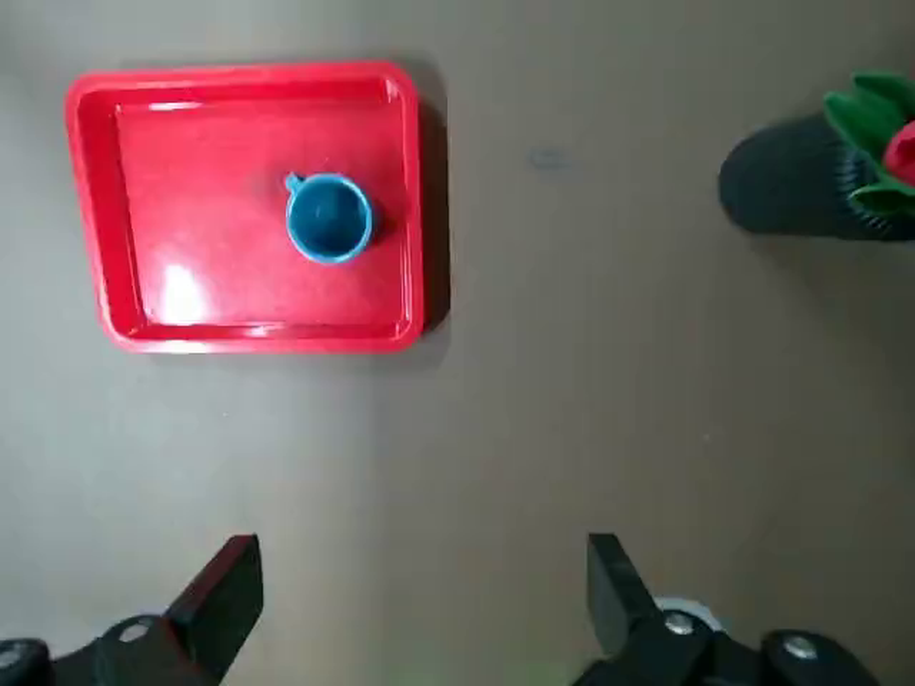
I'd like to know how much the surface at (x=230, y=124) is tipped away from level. ~1 deg.
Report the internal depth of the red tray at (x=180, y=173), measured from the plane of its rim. ~3.3 centimetres.
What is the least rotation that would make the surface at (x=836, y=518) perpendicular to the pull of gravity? ~0 deg.
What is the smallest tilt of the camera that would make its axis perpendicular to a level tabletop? ~13 deg.
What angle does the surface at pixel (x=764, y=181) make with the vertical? ~2 deg.
